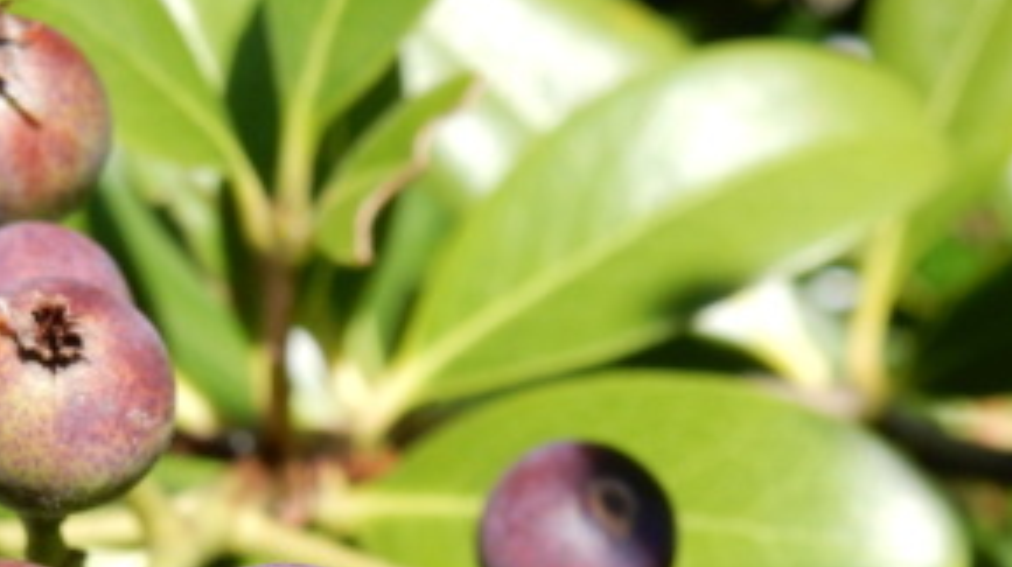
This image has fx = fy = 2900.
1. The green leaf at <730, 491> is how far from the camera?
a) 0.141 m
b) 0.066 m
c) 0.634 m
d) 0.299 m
a)
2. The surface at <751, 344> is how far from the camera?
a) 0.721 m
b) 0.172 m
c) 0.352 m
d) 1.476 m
b)
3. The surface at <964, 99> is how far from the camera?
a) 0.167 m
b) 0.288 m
a)
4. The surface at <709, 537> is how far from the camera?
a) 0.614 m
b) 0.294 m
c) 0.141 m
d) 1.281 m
c)
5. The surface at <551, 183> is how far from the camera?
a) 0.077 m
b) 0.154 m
b)
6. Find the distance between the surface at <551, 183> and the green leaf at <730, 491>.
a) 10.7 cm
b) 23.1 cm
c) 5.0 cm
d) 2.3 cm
d)
